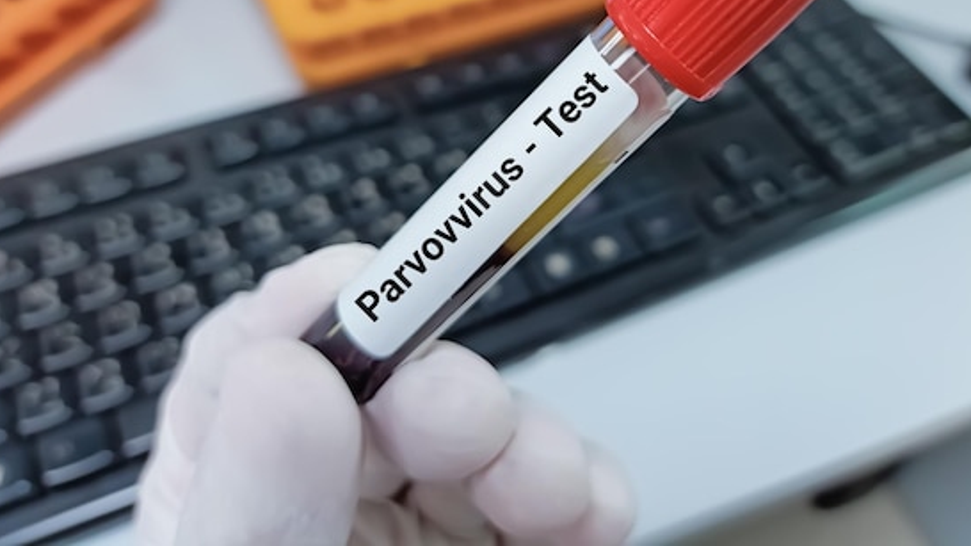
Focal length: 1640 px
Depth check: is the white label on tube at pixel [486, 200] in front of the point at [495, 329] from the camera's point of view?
yes
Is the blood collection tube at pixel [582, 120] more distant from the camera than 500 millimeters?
no
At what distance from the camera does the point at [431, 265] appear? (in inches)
Its depth is about 9 inches.
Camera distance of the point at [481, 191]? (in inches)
That's 9 inches.
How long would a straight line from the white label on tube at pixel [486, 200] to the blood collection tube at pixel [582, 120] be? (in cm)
I get 2 centimeters.
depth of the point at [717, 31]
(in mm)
Close to 211 millimeters.
